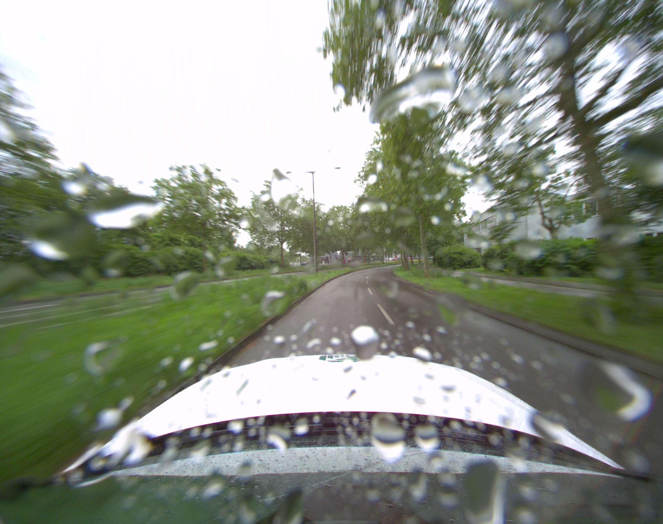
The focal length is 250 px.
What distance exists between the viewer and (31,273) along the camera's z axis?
1794 cm

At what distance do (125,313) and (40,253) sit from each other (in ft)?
72.2

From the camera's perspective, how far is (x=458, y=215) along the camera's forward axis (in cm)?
1856

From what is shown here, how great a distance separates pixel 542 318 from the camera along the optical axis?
559cm

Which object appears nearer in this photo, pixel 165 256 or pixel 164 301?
pixel 164 301

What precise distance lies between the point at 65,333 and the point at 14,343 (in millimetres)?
506

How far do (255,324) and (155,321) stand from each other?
6.54 feet

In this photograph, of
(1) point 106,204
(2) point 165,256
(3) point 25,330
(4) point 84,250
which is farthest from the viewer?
(1) point 106,204

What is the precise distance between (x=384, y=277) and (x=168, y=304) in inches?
850

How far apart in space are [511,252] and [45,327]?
23.6 m

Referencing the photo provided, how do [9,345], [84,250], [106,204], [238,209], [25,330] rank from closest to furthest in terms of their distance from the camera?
1. [9,345]
2. [25,330]
3. [84,250]
4. [238,209]
5. [106,204]

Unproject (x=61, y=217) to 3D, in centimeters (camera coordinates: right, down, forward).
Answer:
(-2033, -315, 1837)

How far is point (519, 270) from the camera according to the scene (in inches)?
753

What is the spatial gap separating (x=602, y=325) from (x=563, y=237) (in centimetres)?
3953

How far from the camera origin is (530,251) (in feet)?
56.7

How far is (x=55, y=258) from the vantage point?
1897 centimetres

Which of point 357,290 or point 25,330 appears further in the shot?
point 357,290

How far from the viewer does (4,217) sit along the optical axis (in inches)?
770

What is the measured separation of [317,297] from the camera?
36.9 feet

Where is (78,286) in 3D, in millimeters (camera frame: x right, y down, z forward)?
(-13722, 1374, 13201)

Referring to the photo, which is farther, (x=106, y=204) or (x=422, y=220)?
(x=106, y=204)

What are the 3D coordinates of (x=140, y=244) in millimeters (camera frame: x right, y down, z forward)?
(-23876, -1979, 30266)

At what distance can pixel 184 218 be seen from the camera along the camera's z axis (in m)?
22.6
